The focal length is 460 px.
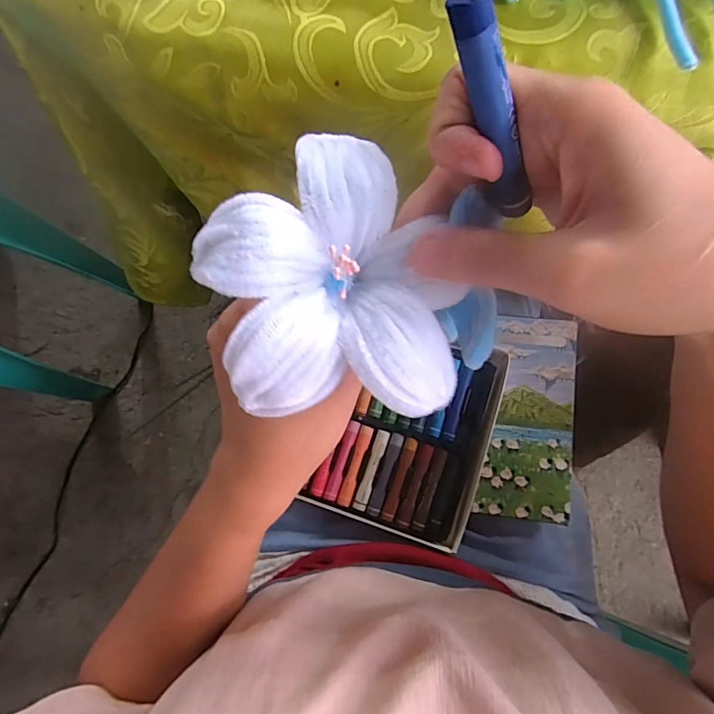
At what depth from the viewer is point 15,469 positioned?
37.02 inches

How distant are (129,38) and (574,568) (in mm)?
492

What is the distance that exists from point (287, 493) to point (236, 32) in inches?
9.31

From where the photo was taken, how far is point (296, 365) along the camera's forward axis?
0.527ft

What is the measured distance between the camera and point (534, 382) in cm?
39.5

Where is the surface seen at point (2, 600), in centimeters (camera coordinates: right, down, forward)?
(-67.5, 46.5, 90.9)

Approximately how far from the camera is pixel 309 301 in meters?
0.164

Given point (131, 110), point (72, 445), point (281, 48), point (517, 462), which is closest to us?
point (281, 48)

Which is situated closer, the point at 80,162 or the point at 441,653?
the point at 441,653

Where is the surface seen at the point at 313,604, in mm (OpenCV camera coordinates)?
(-24, 141, 266)

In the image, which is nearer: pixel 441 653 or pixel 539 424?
pixel 441 653

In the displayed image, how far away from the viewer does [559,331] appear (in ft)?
1.297

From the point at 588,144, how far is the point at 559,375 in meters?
0.300

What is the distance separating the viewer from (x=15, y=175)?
1.103m

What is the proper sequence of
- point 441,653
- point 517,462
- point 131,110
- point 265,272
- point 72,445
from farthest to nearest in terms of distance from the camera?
point 72,445, point 517,462, point 131,110, point 441,653, point 265,272

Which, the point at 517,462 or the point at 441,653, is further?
the point at 517,462

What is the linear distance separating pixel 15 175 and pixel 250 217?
127.4 cm

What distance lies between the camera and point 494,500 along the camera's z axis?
1.250 feet

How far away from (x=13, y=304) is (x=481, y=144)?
3.838 ft

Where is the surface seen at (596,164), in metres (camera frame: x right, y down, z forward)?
(0.065, -0.052, 0.123)

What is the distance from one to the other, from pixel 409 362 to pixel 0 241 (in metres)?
0.722

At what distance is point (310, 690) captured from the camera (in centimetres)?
19.7

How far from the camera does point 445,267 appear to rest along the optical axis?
15.7 centimetres
